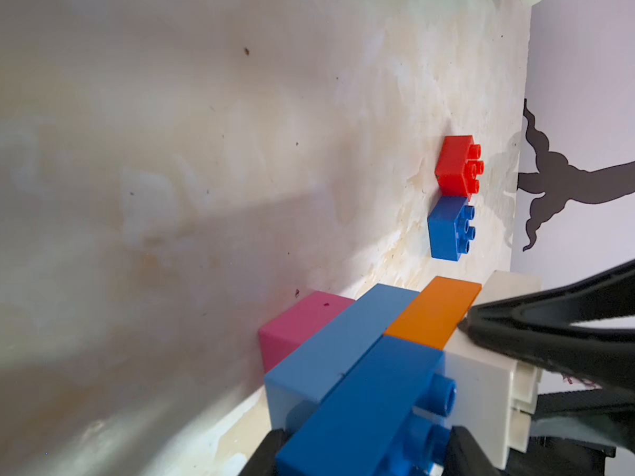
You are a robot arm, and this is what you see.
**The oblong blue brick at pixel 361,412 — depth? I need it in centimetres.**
~7.9 centimetres

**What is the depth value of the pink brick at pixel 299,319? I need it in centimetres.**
~12.1 centimetres

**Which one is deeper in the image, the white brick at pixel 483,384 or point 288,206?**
point 288,206

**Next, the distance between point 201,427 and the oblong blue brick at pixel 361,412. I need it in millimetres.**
~50 millimetres

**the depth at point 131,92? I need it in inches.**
~3.2 inches

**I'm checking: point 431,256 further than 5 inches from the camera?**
yes

